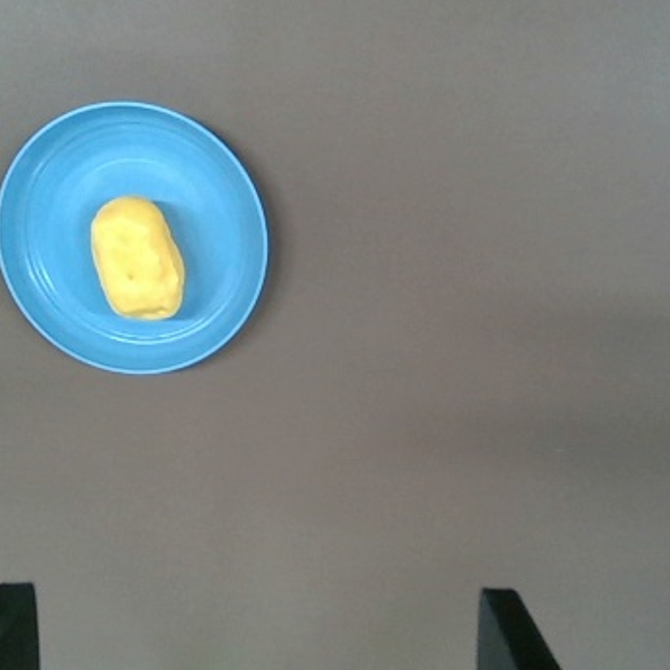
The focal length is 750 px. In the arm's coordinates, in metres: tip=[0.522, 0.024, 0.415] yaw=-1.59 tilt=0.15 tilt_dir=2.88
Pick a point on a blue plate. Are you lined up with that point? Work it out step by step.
Blue plate: at (101, 153)
Spot straight below the gripper: (314, 269)
Offset right in the image ≈ -0.153 m
Offset up in the image ≈ 0.088 m
Image right, in the arm's axes = (cos(yaw), sin(yaw)) = (cos(-1.59), sin(-1.59)) = (-0.019, -1.000)
Image up, in the arm's axes = (-sin(yaw), cos(yaw)) = (1.000, -0.019)
Move = offset right · image right + offset up · image up = -0.153 · (-0.019, -1.000) + 0.088 · (1.000, -0.019) = (0.091, 0.151) m
New position = tip + move = (0.522, 0.024) + (0.091, 0.151) = (0.613, 0.175) m
Length of the move = √(0.091² + 0.151²) = 0.176 m
Lined up (within 0.02 m)? 0.176 ≥ 0.02, so no
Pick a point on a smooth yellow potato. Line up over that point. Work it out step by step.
Smooth yellow potato: at (136, 252)
Spot straight below the gripper: (314, 269)
Offset right in the image ≈ -0.120 m
Offset up in the image ≈ 0.022 m
Image right, in the arm's axes = (cos(yaw), sin(yaw)) = (cos(-1.59), sin(-1.59)) = (-0.019, -1.000)
Image up, in the arm's axes = (-sin(yaw), cos(yaw)) = (1.000, -0.019)
Move = offset right · image right + offset up · image up = -0.120 · (-0.019, -1.000) + 0.022 · (1.000, -0.019) = (0.024, 0.120) m
New position = tip + move = (0.522, 0.024) + (0.024, 0.120) = (0.546, 0.144) m
Length of the move = √(0.024² + 0.120²) = 0.122 m
Lined up to begin with (within 0.02 m)? 0.122 ≥ 0.02, so no
